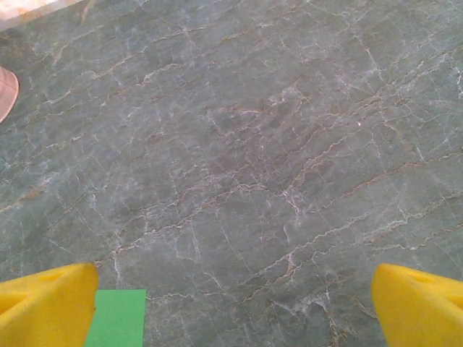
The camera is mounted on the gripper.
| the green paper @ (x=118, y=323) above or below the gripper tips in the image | below |
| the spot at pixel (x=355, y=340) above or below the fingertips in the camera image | below |
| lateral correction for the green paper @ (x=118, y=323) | left 9 cm |
